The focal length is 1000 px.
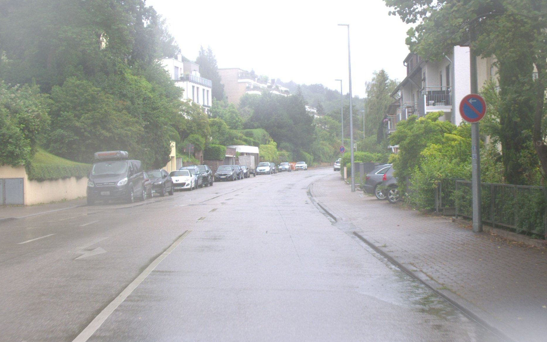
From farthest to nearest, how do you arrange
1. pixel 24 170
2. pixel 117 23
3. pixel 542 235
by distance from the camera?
pixel 117 23
pixel 24 170
pixel 542 235

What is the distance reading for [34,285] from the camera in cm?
1281

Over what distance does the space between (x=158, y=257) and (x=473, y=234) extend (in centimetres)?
709

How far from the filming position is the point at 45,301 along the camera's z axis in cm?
1116

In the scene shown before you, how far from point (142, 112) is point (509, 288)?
4956cm

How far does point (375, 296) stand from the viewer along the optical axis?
1206 centimetres

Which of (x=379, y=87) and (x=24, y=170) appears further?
(x=24, y=170)

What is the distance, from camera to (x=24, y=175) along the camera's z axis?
41.4 metres

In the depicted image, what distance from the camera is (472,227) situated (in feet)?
71.0

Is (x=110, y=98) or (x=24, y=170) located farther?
(x=110, y=98)

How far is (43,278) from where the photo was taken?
13380mm

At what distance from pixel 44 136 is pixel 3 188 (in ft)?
19.0

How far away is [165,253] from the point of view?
661 inches

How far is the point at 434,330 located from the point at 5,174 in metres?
34.4

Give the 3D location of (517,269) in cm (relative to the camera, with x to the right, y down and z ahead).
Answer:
(345, 138, 1418)

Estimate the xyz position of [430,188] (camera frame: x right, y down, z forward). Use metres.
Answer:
(4.29, 0.48, 27.33)

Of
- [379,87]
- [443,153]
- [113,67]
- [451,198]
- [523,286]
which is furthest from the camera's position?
[113,67]

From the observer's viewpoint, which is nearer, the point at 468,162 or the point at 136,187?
the point at 468,162

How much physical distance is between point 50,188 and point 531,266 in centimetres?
3262

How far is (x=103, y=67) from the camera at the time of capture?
214 feet

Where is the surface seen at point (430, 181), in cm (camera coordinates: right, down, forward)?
(428, 30, 2729)

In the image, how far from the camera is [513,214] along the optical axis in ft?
63.8

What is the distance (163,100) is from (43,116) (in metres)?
25.0
